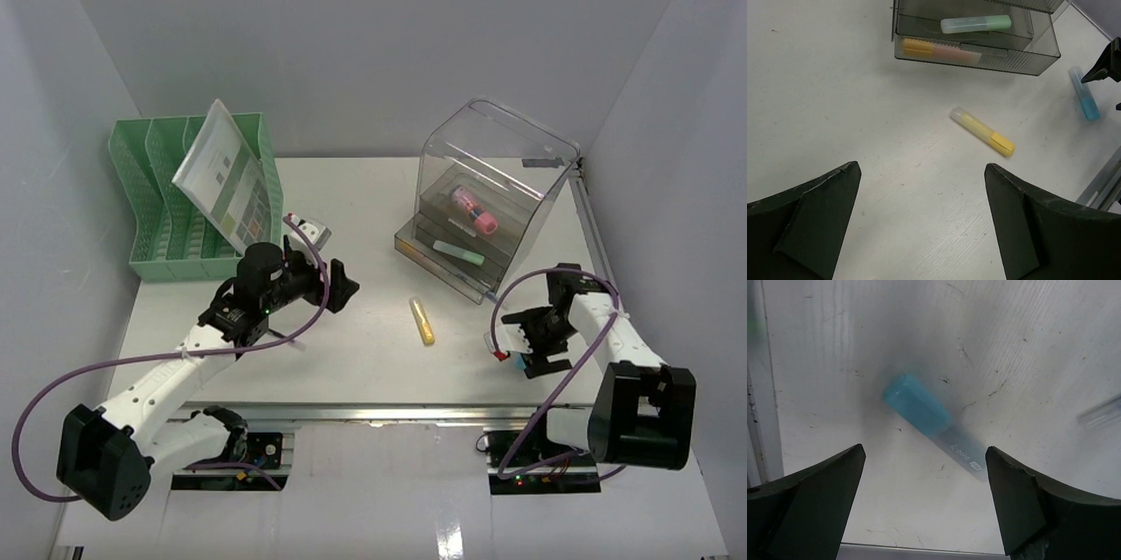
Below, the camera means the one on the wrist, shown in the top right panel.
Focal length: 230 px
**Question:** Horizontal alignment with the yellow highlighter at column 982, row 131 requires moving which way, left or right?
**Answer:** right

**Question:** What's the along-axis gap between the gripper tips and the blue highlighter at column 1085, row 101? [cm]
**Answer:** 25.8

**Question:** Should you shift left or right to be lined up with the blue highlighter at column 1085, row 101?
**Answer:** right

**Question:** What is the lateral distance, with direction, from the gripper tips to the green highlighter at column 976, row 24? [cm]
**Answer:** right 7.7

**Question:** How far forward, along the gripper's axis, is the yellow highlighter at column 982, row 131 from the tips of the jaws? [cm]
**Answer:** 16.9

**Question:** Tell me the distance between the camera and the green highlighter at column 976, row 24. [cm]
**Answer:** 36.2

